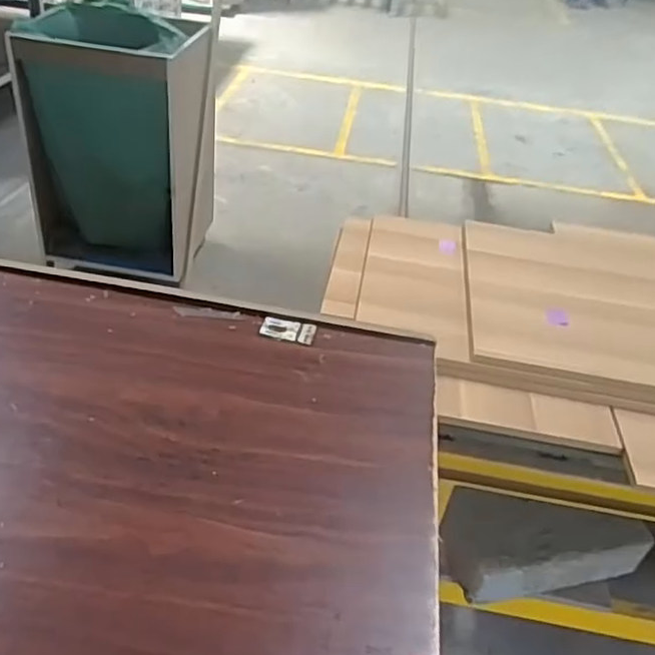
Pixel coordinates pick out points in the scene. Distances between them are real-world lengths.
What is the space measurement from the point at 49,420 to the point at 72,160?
164.7 centimetres

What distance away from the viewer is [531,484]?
1.259 meters

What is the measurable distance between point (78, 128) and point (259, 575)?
1.875 metres

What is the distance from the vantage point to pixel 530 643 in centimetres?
149.4

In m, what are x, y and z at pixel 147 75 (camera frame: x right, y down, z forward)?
(-0.546, -0.763, 1.919)

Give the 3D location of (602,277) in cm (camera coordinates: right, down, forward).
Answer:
(65.3, -11.8, 157.9)

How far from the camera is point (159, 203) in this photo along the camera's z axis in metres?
2.169

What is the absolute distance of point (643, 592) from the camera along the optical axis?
173.6 centimetres

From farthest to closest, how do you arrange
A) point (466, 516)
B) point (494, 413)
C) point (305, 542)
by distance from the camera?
1. point (466, 516)
2. point (494, 413)
3. point (305, 542)

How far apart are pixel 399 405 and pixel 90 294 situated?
1.585 feet

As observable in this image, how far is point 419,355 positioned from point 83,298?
492 mm

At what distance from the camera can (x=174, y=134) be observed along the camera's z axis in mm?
2033

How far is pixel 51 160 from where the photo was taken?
7.071 ft

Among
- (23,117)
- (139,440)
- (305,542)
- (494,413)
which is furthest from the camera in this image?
(23,117)

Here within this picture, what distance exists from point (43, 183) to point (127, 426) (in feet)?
5.694

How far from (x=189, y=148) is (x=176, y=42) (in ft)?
1.082

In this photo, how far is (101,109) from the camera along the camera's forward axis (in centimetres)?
201.9

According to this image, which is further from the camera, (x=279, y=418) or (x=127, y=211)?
(x=127, y=211)

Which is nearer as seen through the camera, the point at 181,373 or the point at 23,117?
the point at 181,373

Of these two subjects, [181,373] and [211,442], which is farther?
[181,373]

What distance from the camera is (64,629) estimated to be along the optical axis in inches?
22.07

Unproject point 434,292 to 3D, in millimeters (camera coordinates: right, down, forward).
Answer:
(227, -74, 1401)

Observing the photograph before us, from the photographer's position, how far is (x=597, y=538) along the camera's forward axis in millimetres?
1405
